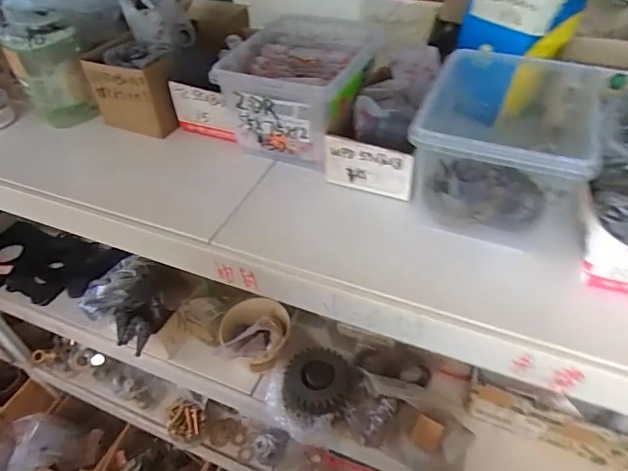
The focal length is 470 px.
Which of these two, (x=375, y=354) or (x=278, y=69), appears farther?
(x=375, y=354)

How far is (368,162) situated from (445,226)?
111 mm

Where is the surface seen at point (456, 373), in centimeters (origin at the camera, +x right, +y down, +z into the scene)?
(23.1, 22.2, 75.2)

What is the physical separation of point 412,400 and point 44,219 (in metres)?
0.530

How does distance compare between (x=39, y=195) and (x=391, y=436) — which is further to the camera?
(x=391, y=436)

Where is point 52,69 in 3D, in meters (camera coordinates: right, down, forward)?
(-0.333, -0.211, 0.592)

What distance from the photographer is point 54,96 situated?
65.1cm

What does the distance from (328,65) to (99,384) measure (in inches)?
36.74

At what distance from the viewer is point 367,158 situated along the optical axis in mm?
520

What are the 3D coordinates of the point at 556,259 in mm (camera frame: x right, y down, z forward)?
(248, 24, 476)

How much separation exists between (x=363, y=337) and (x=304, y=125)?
360mm

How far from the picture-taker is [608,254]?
41.7 cm

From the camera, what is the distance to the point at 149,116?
24.71 inches

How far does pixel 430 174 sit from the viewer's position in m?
0.461

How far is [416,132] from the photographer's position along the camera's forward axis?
16.81 inches

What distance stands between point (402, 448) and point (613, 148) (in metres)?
0.464

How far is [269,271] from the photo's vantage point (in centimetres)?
47.3

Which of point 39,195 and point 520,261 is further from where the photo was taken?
point 39,195

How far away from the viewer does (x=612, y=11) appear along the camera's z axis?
708mm

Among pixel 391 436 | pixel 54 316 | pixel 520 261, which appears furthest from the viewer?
pixel 54 316

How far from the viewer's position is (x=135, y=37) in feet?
2.041

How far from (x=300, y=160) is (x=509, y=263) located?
27.2cm

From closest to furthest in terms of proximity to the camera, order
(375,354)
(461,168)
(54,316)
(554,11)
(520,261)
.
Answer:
(461,168) → (520,261) → (554,11) → (375,354) → (54,316)
